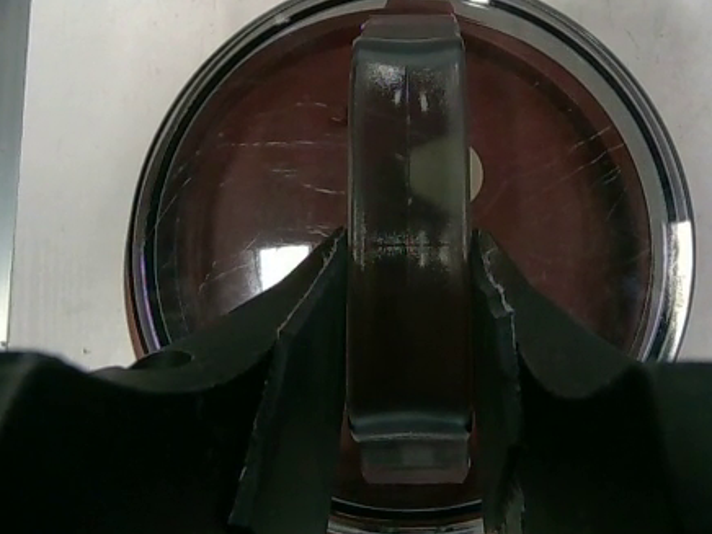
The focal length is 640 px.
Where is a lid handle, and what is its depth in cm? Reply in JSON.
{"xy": [409, 147], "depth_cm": 12.6}
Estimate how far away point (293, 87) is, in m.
0.169
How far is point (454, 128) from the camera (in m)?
0.128
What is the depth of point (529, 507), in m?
0.061
